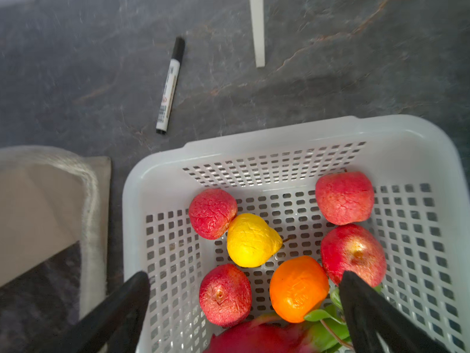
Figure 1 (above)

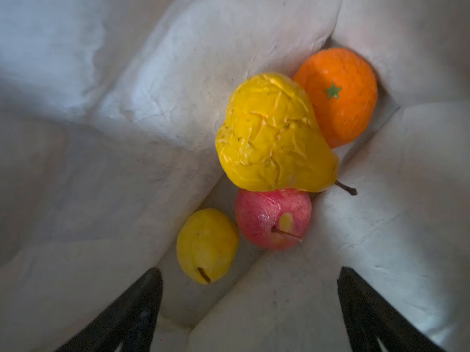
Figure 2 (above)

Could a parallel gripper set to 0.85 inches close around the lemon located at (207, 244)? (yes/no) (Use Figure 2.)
No
